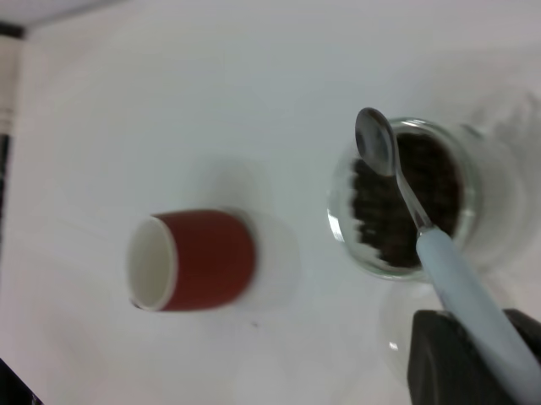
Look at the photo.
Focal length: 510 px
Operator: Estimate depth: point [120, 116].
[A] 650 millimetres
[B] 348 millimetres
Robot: [A] 650 millimetres
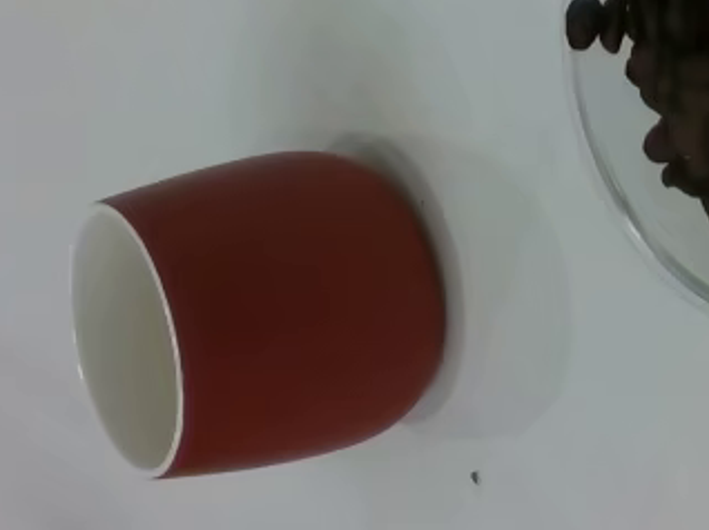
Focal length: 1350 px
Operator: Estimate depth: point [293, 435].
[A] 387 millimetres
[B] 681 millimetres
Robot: [A] 387 millimetres
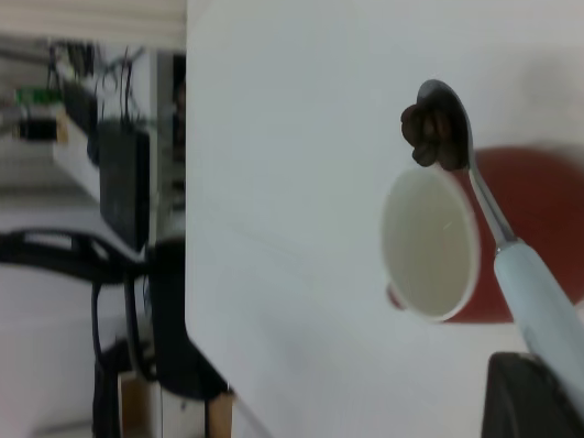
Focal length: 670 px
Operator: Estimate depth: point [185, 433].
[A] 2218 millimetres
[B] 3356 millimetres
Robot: [B] 3356 millimetres
